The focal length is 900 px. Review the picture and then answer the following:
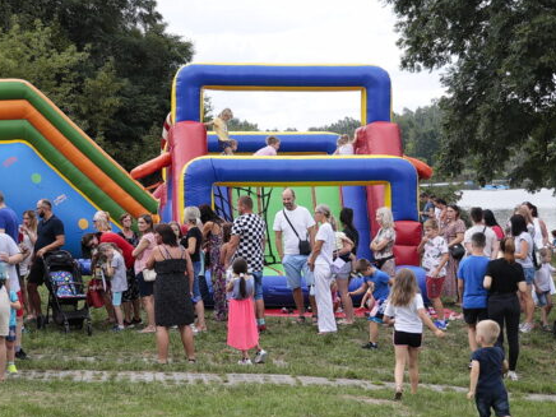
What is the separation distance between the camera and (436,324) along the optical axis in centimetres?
1144

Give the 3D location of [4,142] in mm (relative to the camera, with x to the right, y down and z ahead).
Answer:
(-4589, -1116, 15604)

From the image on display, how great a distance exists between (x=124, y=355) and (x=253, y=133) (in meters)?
11.2

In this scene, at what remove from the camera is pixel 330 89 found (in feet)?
50.5

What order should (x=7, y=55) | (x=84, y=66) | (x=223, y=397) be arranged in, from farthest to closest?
(x=84, y=66), (x=7, y=55), (x=223, y=397)

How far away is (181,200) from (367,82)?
4.24 meters

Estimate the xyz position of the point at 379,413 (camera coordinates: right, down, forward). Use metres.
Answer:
(0.82, 1.66, 7.21)

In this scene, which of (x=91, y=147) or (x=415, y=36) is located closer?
(x=91, y=147)

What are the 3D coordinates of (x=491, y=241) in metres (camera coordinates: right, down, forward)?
(2.76, 0.43, 11.43)

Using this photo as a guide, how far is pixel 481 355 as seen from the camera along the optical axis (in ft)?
21.3

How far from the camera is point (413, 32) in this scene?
23.7m

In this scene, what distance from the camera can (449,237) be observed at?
1357 centimetres

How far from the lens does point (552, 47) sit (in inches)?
799

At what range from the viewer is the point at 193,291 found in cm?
1112

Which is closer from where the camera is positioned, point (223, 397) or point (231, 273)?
point (223, 397)

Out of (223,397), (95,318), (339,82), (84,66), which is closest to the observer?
(223,397)

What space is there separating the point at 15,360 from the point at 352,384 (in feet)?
11.6

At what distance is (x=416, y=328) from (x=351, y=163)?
5181mm

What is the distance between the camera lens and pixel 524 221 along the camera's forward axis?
428 inches

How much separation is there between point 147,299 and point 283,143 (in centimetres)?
964

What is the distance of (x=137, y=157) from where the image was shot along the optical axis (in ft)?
120

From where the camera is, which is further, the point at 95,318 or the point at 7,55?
the point at 7,55

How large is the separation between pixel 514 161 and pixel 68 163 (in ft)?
46.8
